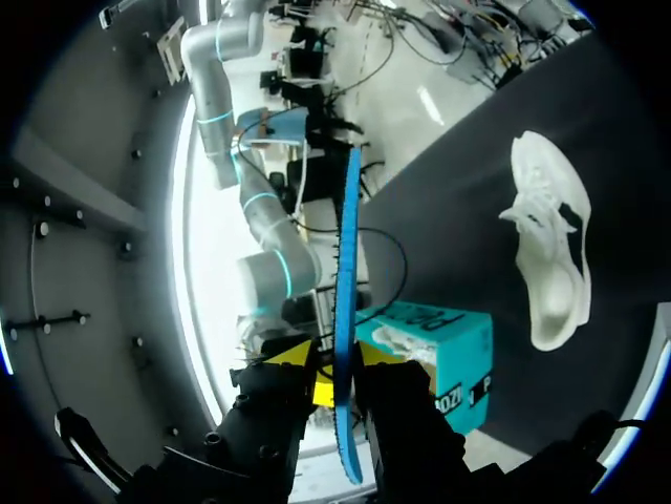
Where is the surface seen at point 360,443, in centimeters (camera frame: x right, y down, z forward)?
(32.2, 261.4, 230.9)

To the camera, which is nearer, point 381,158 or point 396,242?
point 396,242

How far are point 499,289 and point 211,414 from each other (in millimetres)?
3473

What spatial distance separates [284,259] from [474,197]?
372mm

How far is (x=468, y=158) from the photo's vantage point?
350mm

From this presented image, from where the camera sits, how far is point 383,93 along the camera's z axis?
1.721 metres

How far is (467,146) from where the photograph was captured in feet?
1.126

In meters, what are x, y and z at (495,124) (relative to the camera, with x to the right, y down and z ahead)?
(0.277, -0.235, 0.261)

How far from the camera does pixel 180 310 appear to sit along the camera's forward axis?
2.256m

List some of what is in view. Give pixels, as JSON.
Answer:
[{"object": "insole", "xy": [348, 242]}]

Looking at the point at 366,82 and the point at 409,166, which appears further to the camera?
the point at 366,82

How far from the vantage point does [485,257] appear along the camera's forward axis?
0.358 m

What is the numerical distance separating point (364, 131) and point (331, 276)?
189.9 centimetres

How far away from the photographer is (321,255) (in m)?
3.191

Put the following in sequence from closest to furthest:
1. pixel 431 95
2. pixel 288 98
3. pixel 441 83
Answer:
1. pixel 441 83
2. pixel 431 95
3. pixel 288 98

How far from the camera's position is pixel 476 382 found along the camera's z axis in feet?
1.059

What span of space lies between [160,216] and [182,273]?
0.895m

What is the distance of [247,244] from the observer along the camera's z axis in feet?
9.781
